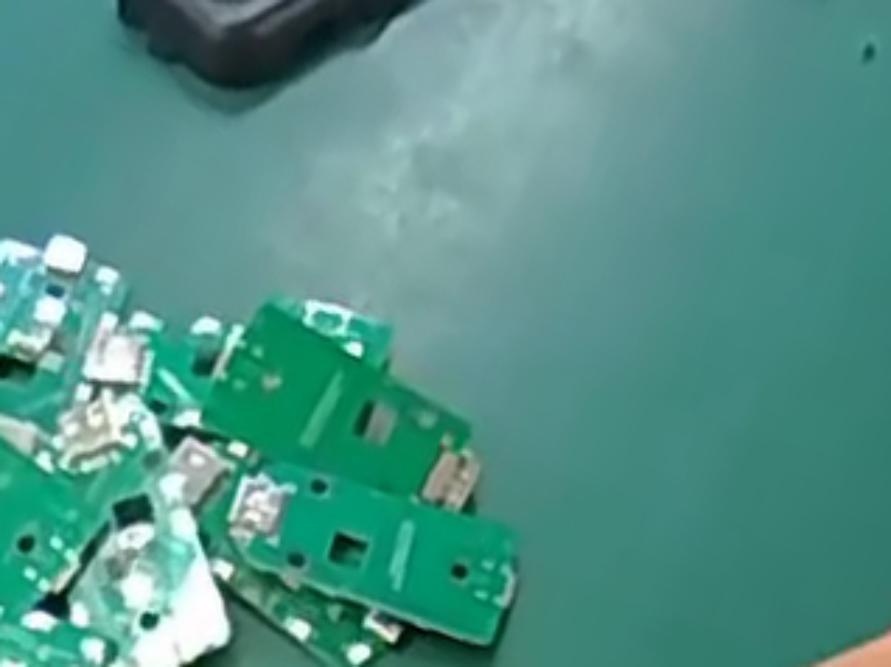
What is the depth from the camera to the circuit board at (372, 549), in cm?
41.4
